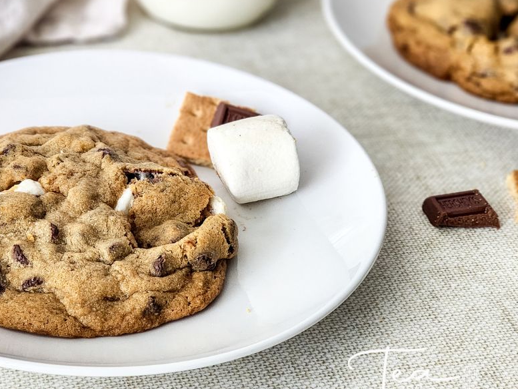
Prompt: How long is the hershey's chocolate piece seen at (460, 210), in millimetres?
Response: Around 26 mm long.

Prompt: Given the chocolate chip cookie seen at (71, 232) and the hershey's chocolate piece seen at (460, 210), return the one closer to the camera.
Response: That's the chocolate chip cookie.

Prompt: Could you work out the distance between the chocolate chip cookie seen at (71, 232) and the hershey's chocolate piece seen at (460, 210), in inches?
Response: roughly 5.6 in

